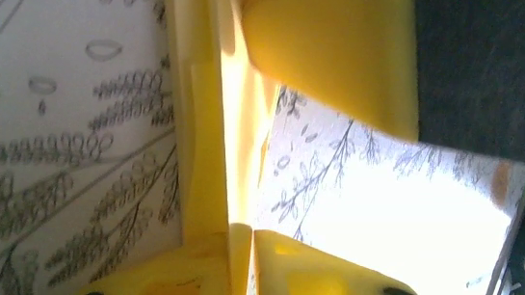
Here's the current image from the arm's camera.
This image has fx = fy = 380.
Is the paper at pixel 52,159 to the gripper's left or to its right?
Options: left | right
-> left
How should the TCP move vertically in its camera image, up or down, to point straight at the paper at pixel 52,159?
Options: down | up
-> up
